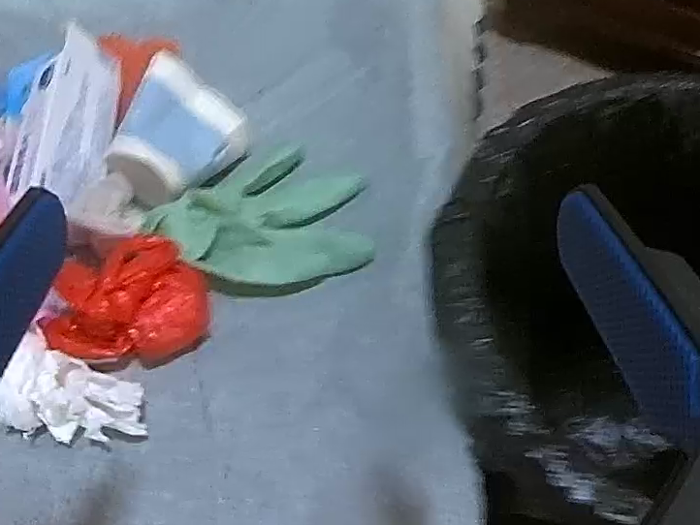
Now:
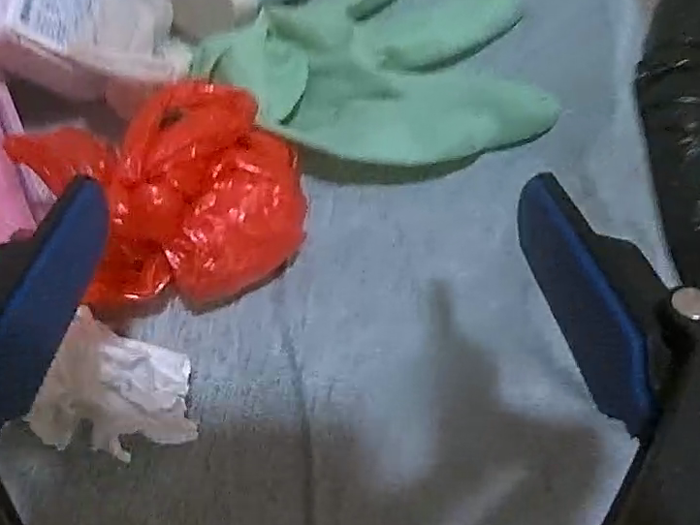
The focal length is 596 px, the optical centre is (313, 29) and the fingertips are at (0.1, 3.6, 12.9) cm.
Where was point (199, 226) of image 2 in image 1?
[146, 314]
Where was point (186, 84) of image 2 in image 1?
[139, 237]
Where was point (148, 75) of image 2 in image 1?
[117, 231]
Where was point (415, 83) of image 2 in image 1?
[281, 236]
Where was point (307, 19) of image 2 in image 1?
[217, 196]
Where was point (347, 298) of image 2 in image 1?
[237, 360]
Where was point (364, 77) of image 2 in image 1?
[249, 232]
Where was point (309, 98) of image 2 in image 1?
[217, 244]
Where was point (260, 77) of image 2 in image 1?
[185, 232]
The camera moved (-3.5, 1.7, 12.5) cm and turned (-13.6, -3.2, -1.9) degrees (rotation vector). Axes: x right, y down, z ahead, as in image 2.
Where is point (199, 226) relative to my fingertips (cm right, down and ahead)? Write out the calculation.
Match in image 1: (146, 314)
Lens distortion: too large to triangulate
Estimated depth ≈ 14.8 cm
Right of the camera ≈ -3.0 cm
Down from the camera ≈ 5.2 cm
Offset = (right, down, depth) − fingertips = (-3.0, 5.2, 14.8) − (0.1, 3.6, 12.9) = (-3.1, 1.6, 1.9) cm
Would the fingertips close on that exact spot? no
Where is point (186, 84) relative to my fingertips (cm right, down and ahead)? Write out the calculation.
Match in image 1: (139, 237)
Lens distortion: too large to triangulate
Estimated depth ≈ 17.0 cm
Right of the camera = (x − centre x) × depth ÷ focal length = (186 − 313) × 17.0 ÷ 596 = -3.6 cm
Down from the camera = (y − centre y) × depth ÷ focal length = (84 − 29) × 17.0 ÷ 596 = 1.6 cm
Offset = (right, down, depth) − fingertips = (-3.6, 1.6, 17.0) − (0.1, 3.6, 12.9) = (-3.7, -2.0, 4.1) cm
Would the fingertips close on that exact spot? no
